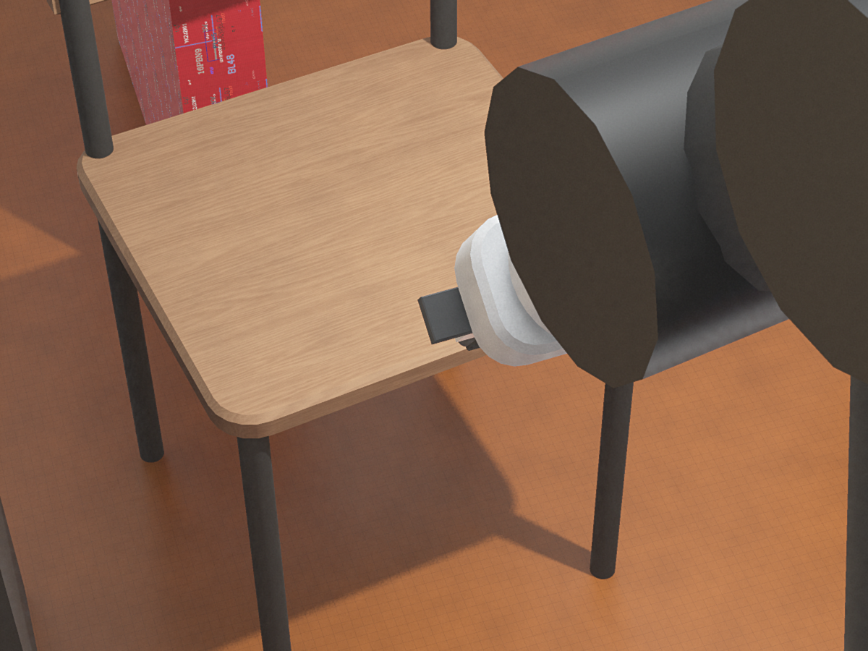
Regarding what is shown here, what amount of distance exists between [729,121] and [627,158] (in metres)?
0.052

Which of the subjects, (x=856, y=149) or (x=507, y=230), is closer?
(x=856, y=149)

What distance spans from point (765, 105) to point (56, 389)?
1934mm

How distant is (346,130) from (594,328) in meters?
1.380

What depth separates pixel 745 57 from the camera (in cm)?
43.6

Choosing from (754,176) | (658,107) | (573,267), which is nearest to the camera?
(754,176)

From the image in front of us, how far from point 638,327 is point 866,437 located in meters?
0.073

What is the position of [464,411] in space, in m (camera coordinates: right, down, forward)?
(0.035, 0.101, 2.263)

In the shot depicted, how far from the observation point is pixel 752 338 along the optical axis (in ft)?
7.682

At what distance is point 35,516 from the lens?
215.7 centimetres

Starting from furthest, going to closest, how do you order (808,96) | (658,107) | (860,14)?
(658,107), (808,96), (860,14)

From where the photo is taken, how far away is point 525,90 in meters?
0.534

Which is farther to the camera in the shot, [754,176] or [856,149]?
[754,176]

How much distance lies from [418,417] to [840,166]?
6.065 feet

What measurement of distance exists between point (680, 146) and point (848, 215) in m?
0.092

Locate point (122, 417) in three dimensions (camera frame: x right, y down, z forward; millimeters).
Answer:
(-366, 108, 2260)

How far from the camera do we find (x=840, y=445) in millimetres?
2221

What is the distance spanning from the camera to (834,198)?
423mm

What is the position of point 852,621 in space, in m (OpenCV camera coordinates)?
(0.114, 0.081, 0.523)

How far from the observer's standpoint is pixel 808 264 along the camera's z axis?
44.2 centimetres

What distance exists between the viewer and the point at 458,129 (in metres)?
1.908

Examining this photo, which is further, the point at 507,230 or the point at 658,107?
the point at 507,230

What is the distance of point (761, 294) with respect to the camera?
1.717 feet
